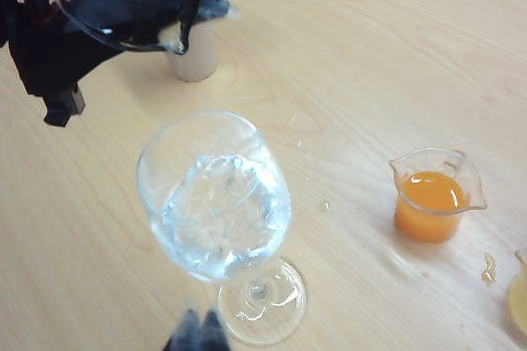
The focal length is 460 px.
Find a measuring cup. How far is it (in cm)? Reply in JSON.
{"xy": [424, 219], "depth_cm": 35.2}
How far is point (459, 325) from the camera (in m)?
0.338
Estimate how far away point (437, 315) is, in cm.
34.5
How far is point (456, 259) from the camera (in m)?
0.367
